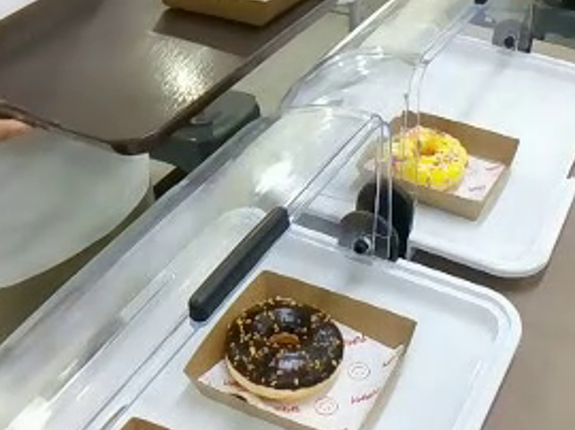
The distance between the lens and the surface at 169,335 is 15.0 in.
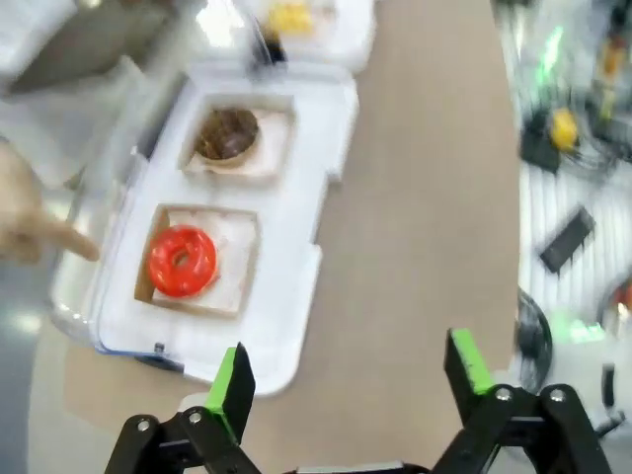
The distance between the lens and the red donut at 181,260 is 16.2 in.
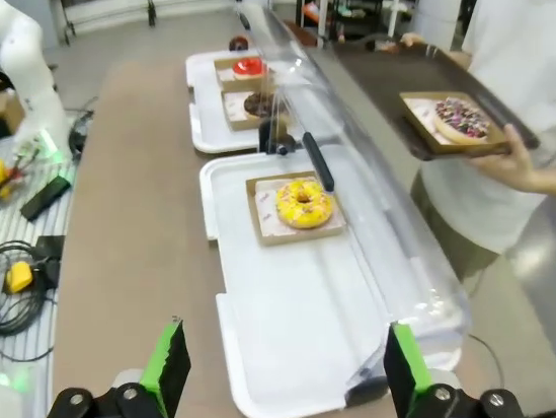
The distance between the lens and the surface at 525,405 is 45.3 in.
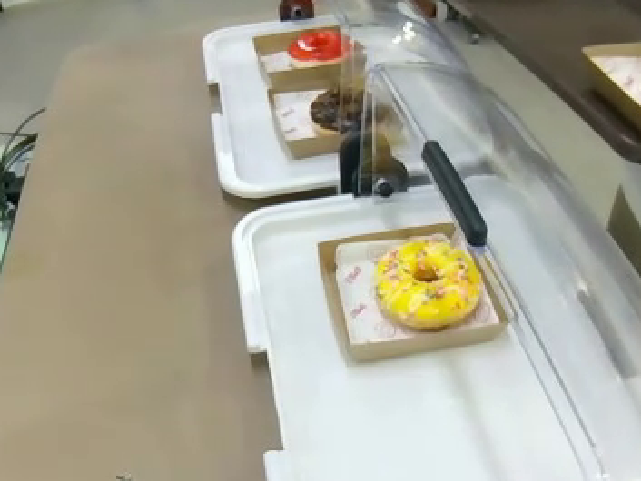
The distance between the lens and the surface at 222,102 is 32.9 in.
